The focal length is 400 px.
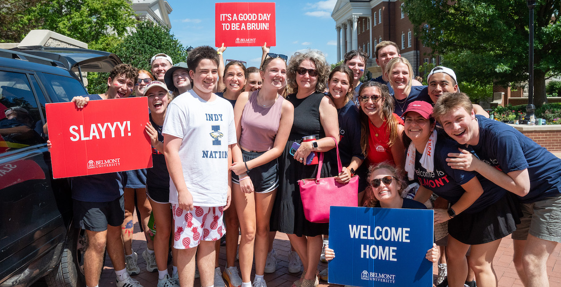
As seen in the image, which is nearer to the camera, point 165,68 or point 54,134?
point 54,134

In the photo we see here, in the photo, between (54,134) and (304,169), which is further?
(304,169)

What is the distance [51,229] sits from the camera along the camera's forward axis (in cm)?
293

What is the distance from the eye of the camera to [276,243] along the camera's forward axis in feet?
18.0

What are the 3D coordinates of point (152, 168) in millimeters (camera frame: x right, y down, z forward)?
(-1223, 235, 3804)

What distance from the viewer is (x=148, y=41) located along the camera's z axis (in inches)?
763

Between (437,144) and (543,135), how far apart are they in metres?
11.6

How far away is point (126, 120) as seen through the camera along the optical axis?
3322 mm

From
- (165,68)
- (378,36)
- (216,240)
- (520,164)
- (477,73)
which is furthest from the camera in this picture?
(378,36)

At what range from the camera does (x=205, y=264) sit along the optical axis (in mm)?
3418

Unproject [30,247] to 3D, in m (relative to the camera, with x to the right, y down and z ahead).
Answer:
(-1.67, 0.70, 2.65)

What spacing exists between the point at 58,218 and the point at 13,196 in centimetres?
63

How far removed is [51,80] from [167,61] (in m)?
1.59

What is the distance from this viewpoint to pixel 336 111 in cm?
371

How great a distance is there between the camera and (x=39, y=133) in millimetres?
3128

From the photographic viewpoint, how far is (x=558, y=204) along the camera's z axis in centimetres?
297

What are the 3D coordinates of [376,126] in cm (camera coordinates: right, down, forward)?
(86, -15, 360)

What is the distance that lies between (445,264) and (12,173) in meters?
3.82

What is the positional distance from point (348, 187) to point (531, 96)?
1310 centimetres

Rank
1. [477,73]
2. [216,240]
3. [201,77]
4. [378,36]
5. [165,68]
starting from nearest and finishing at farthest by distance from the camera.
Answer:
[201,77] < [216,240] < [165,68] < [477,73] < [378,36]

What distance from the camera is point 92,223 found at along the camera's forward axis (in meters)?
3.30

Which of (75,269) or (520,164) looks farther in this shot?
(75,269)

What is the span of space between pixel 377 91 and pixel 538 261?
176cm
